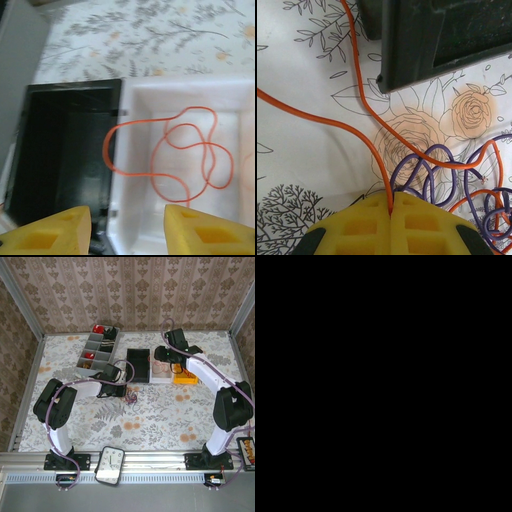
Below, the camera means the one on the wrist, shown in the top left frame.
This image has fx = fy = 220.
Prompt: In the wrist camera image, what side-to-side and up-down translation aligns the tool tip with the white tray at (245, 94)? Roughly is fine.
Response: Right: 10 centimetres, then up: 2 centimetres.

Prompt: Moving forward 20 centimetres along where it's aimed, does the hand stay short of the white tray at (245, 94)?
Response: No.

